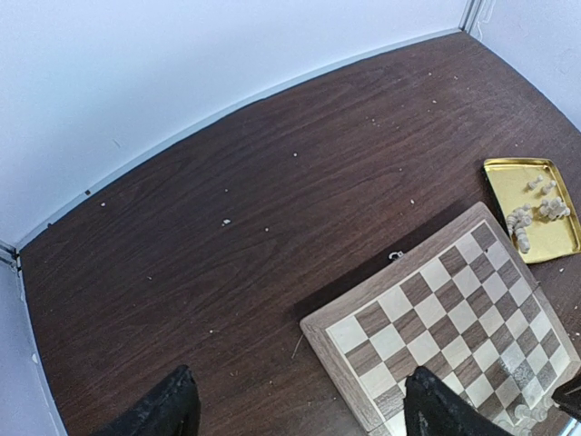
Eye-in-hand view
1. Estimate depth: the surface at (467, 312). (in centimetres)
30.9 centimetres
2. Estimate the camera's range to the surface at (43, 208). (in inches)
15.7 inches
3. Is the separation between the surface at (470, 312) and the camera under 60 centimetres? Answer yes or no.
Yes
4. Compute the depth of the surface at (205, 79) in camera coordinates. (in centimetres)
42.5 centimetres
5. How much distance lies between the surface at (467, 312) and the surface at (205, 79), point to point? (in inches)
19.2 inches
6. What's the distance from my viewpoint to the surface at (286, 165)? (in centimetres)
42.8 centimetres
